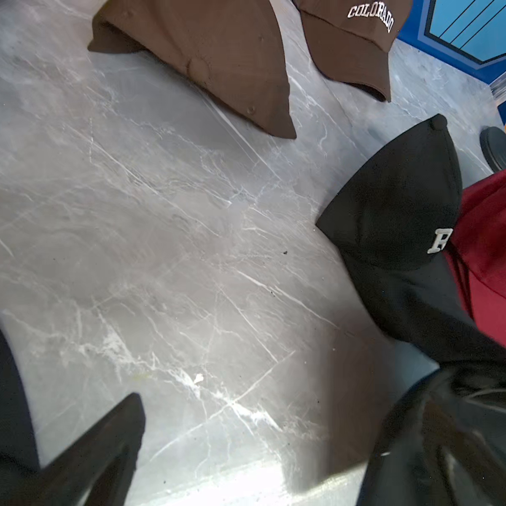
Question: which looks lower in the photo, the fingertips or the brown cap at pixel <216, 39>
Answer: In the photo, the fingertips appear lower than the brown cap at pixel <216, 39>.

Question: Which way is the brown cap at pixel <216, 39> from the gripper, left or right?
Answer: The brown cap at pixel <216, 39>? left.

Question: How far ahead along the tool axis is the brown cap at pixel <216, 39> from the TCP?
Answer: 20.3 cm more.

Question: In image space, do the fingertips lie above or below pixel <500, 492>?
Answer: In the 2D image, the fingertips are above pixel <500, 492>.

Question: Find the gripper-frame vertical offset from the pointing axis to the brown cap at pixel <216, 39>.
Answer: It's 12.4 cm up in the gripper's frame.

